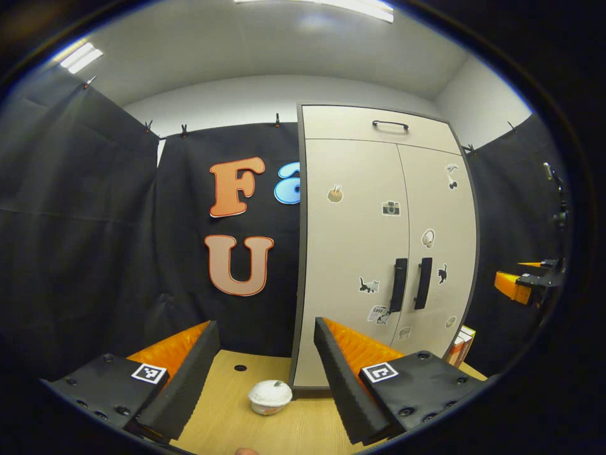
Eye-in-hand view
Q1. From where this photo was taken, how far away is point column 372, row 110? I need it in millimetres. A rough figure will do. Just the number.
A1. 538

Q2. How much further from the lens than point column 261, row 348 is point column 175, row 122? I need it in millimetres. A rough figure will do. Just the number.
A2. 636

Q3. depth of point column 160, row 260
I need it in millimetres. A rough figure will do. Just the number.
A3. 887

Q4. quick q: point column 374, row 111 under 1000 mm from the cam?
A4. yes

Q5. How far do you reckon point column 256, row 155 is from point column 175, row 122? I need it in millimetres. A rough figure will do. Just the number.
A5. 1486

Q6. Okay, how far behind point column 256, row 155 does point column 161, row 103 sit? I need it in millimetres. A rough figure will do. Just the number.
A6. 593

